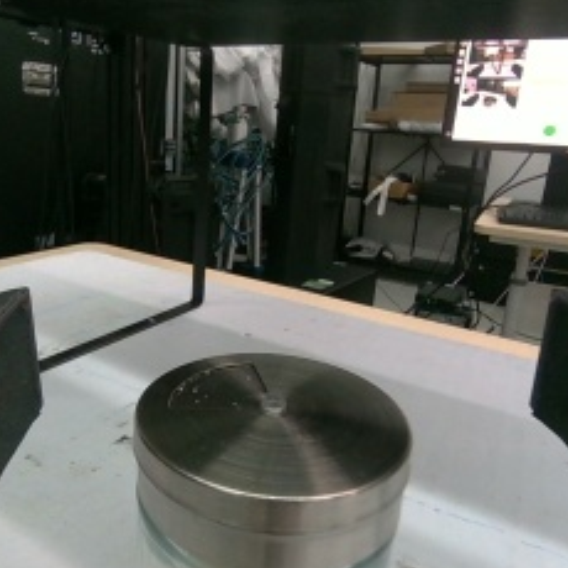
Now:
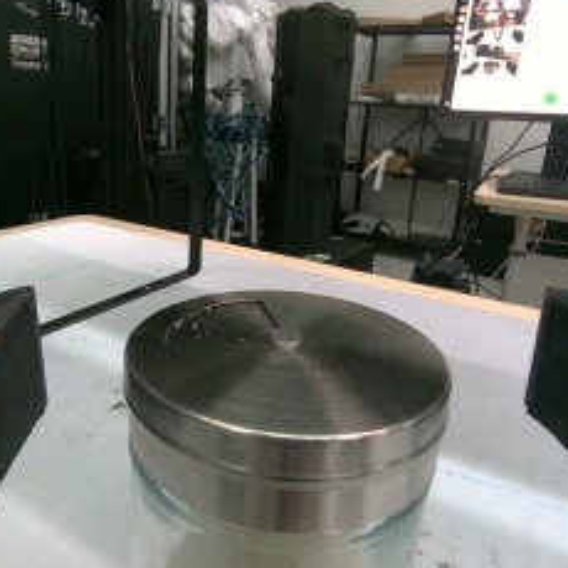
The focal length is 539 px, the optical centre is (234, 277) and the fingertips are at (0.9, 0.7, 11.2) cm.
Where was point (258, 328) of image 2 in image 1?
[250, 393]
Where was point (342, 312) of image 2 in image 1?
[324, 376]
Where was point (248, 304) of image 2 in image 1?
[241, 368]
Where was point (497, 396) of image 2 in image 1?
[486, 433]
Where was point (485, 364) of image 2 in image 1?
[476, 402]
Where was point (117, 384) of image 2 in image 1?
[122, 418]
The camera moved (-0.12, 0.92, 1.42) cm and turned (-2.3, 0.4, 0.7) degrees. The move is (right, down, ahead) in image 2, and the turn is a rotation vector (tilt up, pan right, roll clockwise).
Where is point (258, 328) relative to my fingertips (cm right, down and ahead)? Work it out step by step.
In image 1: (250, 393)
Lens distortion: small
Without the rotation = (250, 393) rotated by (2.3, -0.4, -0.7) degrees = (247, 370)
Shift in y = 370 − 328 = 42 px
Pixels from centre = 370 − 277 = 93 px
Depth = (focal length × move down − pixels from centre × move ahead) ÷ shift = (539 × 0.92 − 93 × 1.42) ÷ 42 = (495.88 − 132.06) ÷ 42 = 363.82 ÷ 42 = 8.7 cm
Right of the camera = (x − centre x) × depth ÷ focal length = (258 − 234) × 8.7 ÷ 539 = 0.4 cm
Down from the camera = (y − centre y) × depth ÷ focal length = (328 − 277) × 8.7 ÷ 539 = 0.8 cm
Offset = (right, down, depth) − fingertips = (0.4, 0.8, 8.7) − (0.9, 0.7, 11.2) = (-0.5, 0.1, -2.5) cm
Between the fingers? yes
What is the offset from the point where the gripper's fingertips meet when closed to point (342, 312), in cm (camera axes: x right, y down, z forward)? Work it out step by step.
In image 1: (324, 376)
Lens distortion: small
Without the rotation = (324, 376) rotated by (2.3, -0.4, -0.7) degrees = (321, 353)
Shift in y = 353 − 312 = 41 px
Pixels from centre = 353 − 277 = 76 px
Depth = (focal length × move down − pixels from centre × move ahead) ÷ shift = (539 × 0.92 − 76 × 1.42) ÷ 41 = (495.88 − 107.92) ÷ 41 = 387.96 ÷ 41 = 9.5 cm
Right of the camera = (x − centre x) × depth ÷ focal length = (342 − 234) × 9.5 ÷ 539 = 1.9 cm
Down from the camera = (y − centre y) × depth ÷ focal length = (312 − 277) × 9.5 ÷ 539 = 0.6 cm
Offset = (right, down, depth) − fingertips = (1.9, 0.6, 9.5) − (0.9, 0.7, 11.2) = (1.0, -0.1, -1.7) cm
Between the fingers? yes
